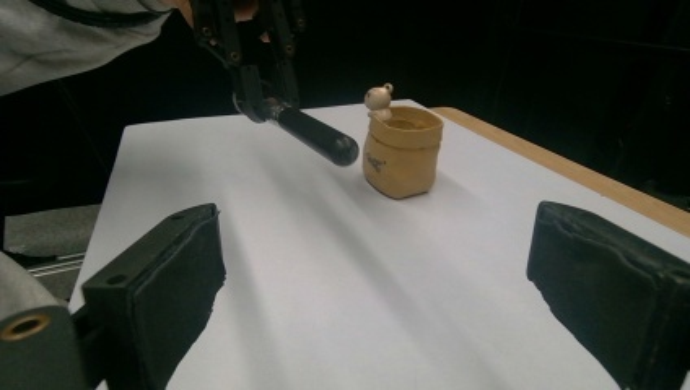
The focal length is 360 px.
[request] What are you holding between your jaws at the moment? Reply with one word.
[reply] Nothing
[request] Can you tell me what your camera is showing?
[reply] A tan sack-shaped pot with a small pale animal figure on its rim stands on a white surface, with a dark gripper's jaws in the foreground and another dark mechanical device at the upper left.
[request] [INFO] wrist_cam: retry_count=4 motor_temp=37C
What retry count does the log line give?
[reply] 4 retries
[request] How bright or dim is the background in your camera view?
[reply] Very dark
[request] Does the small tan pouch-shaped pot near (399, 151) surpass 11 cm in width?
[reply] Nope.
